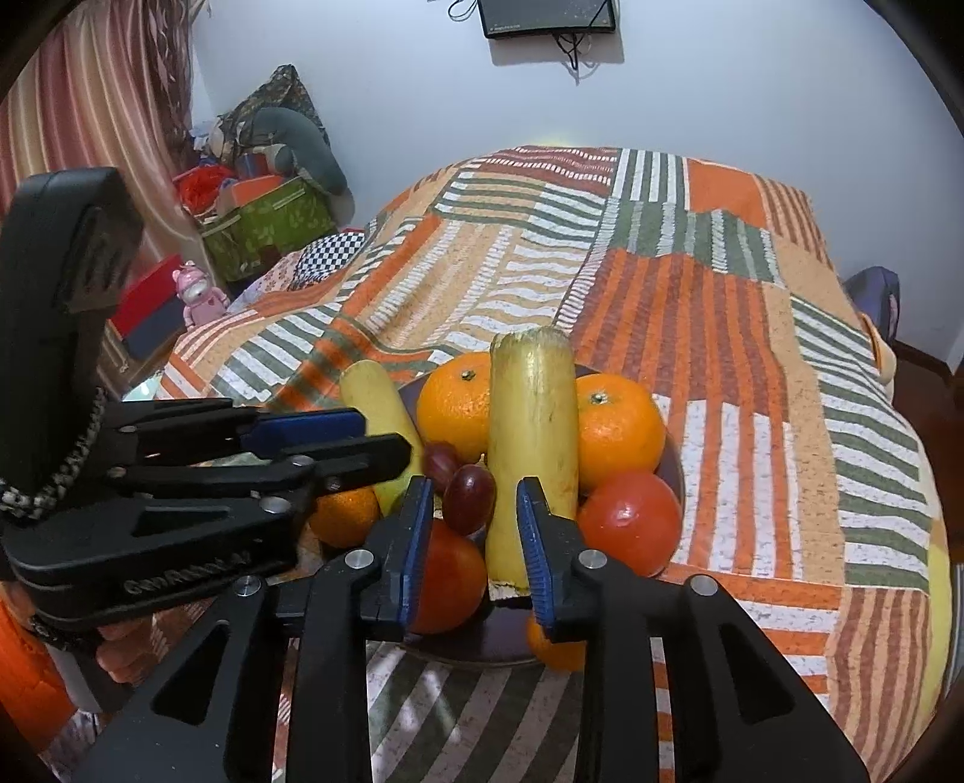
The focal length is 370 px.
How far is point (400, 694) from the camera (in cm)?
12.3
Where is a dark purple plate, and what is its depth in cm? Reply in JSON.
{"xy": [493, 637], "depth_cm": 13.2}
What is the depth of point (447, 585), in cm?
12.1
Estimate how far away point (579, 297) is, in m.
0.30
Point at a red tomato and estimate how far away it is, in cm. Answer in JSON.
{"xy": [631, 517], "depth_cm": 12.2}
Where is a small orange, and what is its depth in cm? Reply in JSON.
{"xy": [620, 422], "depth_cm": 15.6}
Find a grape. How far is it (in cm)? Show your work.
Location: (470, 496)
Endpoints: (443, 496), (494, 503)
Size in the image = √((494 - 443)² + (503 - 496)²) = 51 px
Real size ≈ 1.9 cm
Distance from the camera = focal length × real size / size in the image = 370 × 1.9 / 51 = 13.8 cm
